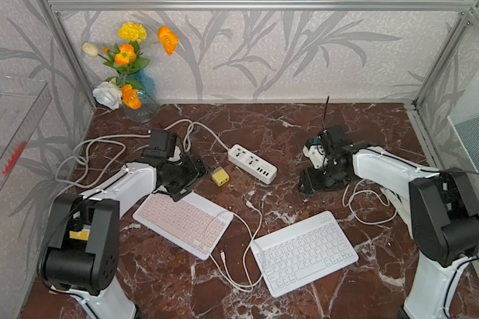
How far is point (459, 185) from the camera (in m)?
0.53
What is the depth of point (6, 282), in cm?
82.6
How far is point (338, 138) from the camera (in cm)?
80.9
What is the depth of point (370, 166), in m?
0.67
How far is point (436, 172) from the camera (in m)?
0.56
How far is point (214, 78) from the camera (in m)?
1.20
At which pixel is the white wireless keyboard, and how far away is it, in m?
(298, 254), 0.878 m
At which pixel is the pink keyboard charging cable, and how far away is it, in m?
(247, 290), 0.821 m
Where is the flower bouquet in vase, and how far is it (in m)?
(132, 91), 0.901 m
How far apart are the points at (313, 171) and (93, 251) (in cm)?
57.5
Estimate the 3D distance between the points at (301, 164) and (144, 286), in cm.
55.8
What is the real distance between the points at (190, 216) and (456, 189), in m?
0.65
